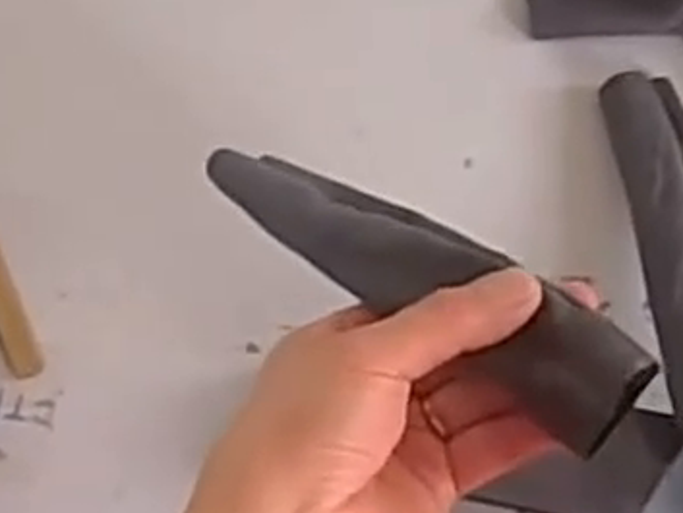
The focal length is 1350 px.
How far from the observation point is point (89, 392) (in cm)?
55.6

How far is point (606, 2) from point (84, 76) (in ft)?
0.796

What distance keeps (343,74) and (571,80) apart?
0.341 ft

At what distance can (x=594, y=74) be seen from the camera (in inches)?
24.21

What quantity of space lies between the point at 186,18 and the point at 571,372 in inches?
12.03

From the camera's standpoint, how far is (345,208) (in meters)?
0.474

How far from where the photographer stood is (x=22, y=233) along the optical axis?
0.581 metres

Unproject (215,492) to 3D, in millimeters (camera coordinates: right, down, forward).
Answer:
(-36, 67, 385)

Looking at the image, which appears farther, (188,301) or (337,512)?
(188,301)

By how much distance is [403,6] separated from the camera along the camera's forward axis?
63.5 centimetres

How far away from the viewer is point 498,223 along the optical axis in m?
0.587

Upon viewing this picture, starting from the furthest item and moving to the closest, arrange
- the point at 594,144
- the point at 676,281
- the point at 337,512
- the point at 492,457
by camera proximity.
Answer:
the point at 594,144, the point at 676,281, the point at 492,457, the point at 337,512

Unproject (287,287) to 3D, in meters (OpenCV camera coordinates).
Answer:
(-0.023, 0.013, 0.567)

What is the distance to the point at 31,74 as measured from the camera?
61.4 cm

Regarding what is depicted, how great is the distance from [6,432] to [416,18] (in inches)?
10.42

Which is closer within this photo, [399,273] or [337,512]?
[337,512]

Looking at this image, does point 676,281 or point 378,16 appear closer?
point 676,281

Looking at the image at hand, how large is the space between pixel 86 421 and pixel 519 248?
0.648ft

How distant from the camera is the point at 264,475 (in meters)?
0.384

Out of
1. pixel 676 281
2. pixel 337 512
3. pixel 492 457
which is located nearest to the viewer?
pixel 337 512

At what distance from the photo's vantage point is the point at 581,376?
0.401m

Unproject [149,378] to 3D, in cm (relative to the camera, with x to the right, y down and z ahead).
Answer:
(-7.9, 5.0, 55.8)

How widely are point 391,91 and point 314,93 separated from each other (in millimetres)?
35
